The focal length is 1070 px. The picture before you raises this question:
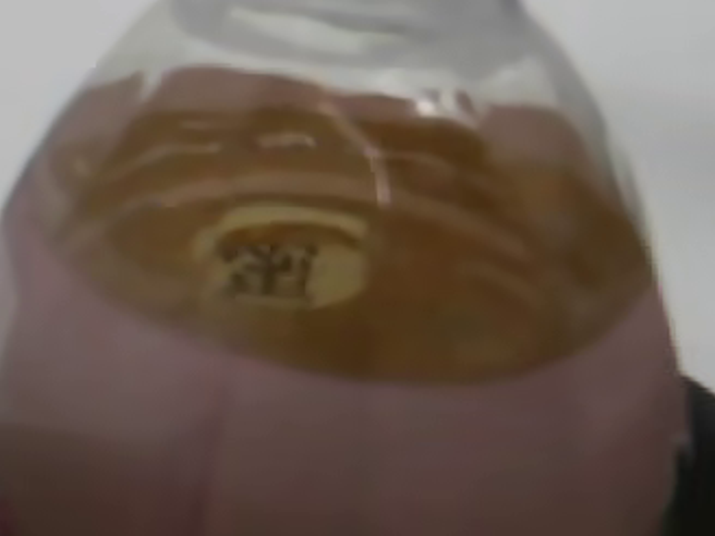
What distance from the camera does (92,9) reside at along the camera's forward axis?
0.500 m

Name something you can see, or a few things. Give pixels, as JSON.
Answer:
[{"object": "bottle", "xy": [323, 502]}]

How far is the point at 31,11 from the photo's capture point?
0.490 meters

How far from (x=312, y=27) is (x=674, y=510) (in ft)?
1.363

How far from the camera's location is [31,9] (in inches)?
19.40

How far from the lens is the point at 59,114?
1.327ft

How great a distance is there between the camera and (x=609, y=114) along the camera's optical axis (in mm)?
470

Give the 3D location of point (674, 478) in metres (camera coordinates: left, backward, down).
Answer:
(-0.030, -0.113, 0.020)

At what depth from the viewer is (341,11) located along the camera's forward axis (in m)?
0.523

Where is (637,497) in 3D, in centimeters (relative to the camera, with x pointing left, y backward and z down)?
(-2.9, -12.1, 2.4)

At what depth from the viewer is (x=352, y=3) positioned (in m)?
0.535

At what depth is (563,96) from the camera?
0.475 metres
